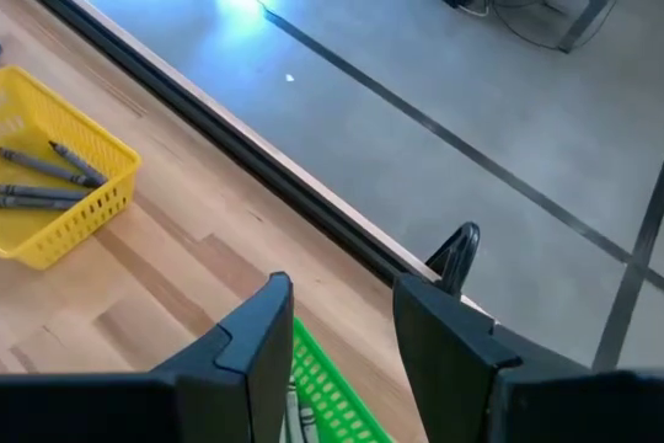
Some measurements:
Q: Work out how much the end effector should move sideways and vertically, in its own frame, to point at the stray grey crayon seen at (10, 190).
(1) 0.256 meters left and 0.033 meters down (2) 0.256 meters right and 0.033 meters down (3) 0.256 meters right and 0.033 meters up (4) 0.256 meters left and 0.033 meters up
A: 1
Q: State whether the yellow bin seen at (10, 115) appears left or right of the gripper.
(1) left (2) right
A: 1
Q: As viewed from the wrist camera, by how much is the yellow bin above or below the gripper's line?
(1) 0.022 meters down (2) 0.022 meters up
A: 2
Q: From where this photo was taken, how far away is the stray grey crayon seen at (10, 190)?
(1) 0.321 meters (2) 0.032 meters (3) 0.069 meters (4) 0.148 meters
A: 1
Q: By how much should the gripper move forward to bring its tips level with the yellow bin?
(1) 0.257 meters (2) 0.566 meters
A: 1
